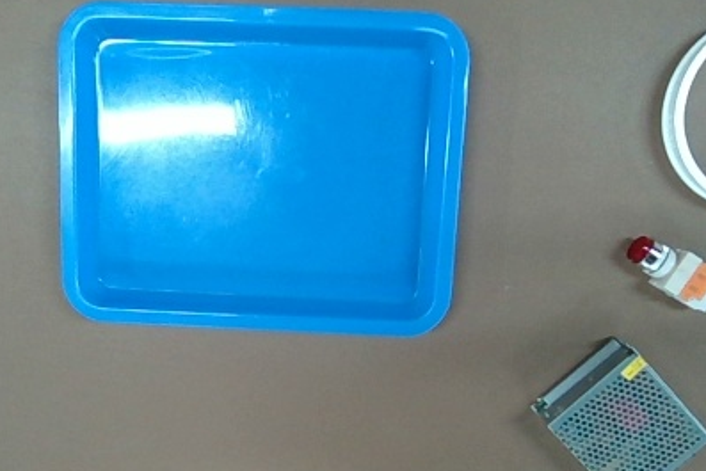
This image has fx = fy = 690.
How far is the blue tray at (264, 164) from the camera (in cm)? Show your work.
Actual size ≈ 33.5 cm
Edges: (62, 160), (461, 176)
Size in pixels = √((461 − 62)² + (176 − 160)²) = 399 px
Depth = focal length × actual size ÷ size in pixels = 690 × 33.5 ÷ 399 = 57.9 cm
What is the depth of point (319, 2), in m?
0.575
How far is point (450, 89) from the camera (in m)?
0.560
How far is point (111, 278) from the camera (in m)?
0.619
